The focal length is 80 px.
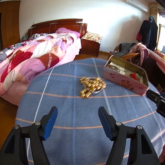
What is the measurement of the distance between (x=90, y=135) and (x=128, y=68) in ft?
1.211

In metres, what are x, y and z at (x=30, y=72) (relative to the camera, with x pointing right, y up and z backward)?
(-0.328, 0.072, -0.420)

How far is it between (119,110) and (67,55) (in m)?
0.954

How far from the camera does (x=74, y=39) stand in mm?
1426

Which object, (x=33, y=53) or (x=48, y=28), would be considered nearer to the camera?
(x=33, y=53)

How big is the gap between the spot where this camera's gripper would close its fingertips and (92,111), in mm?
71

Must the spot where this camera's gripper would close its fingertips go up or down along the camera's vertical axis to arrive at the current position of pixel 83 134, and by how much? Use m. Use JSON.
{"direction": "down", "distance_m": 0.065}

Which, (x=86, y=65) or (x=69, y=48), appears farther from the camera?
(x=69, y=48)

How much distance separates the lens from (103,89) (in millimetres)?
248

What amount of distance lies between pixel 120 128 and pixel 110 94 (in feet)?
0.591

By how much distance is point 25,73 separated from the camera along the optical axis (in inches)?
16.11

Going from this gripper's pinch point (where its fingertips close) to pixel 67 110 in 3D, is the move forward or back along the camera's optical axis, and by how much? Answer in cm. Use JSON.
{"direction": "forward", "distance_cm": 4.9}

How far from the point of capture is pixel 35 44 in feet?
2.306

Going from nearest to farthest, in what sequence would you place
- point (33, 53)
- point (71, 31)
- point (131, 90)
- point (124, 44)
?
point (131, 90) < point (33, 53) < point (124, 44) < point (71, 31)

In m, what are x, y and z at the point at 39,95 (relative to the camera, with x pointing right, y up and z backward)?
(-0.119, -0.033, -0.194)

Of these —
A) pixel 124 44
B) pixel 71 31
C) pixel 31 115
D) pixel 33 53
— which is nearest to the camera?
pixel 31 115

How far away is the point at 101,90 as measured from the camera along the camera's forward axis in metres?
0.246

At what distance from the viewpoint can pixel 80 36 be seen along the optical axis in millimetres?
1868

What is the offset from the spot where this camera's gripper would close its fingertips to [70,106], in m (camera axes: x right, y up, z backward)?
(-0.021, -0.016, -0.061)

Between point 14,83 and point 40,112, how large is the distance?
49.8 centimetres

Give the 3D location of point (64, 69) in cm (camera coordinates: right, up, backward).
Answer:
(-6.8, 4.9, -29.6)

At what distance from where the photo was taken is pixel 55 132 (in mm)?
129

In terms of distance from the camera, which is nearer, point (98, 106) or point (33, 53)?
point (98, 106)

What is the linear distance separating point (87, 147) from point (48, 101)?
144mm

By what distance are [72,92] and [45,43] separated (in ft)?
2.556

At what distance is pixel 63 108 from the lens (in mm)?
180

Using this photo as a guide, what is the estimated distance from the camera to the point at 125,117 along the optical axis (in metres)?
0.173
